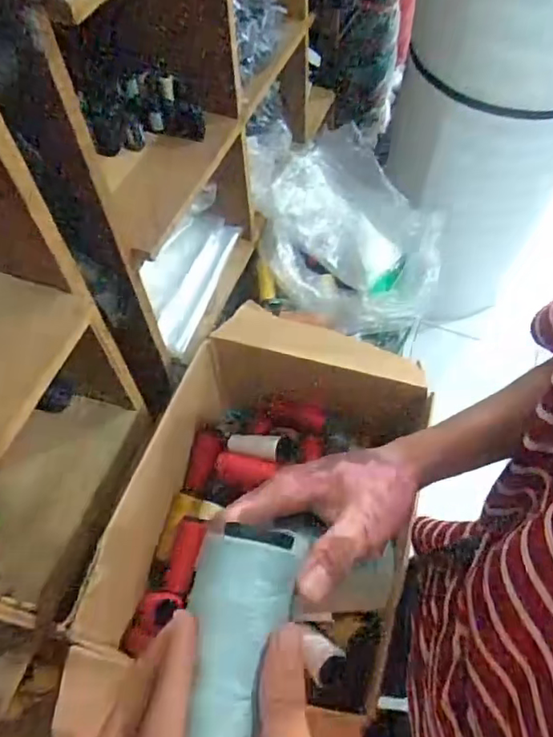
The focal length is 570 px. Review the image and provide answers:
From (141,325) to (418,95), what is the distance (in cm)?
74.5

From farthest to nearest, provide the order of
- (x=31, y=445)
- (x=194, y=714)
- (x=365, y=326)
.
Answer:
(x=365, y=326) → (x=31, y=445) → (x=194, y=714)

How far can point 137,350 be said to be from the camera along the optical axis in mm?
899

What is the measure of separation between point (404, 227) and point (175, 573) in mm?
775

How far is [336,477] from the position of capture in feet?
1.133

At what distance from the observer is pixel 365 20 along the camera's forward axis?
4.686 ft

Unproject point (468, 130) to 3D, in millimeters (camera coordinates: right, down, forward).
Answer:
(433, -535, 1209)

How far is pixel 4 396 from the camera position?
660 mm

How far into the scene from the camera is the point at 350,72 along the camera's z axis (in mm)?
1577

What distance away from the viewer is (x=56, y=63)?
0.568m

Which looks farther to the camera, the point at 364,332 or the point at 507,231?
the point at 507,231

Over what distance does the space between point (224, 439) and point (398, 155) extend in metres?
0.782

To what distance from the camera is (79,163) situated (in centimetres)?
68.4

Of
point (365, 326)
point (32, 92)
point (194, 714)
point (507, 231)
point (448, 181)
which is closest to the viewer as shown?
point (194, 714)

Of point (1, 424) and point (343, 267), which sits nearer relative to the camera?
point (1, 424)

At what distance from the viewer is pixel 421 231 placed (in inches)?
45.24

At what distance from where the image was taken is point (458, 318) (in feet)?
5.658

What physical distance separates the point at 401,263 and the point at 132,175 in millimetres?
567

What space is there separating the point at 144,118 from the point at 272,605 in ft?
2.665

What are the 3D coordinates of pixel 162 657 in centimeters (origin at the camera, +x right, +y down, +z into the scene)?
(-5.0, 12.9, 27.1)

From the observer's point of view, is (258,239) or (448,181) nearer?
(258,239)

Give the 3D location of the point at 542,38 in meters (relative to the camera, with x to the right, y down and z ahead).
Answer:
(0.528, -0.653, 1.037)

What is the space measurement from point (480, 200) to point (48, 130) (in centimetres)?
112.2
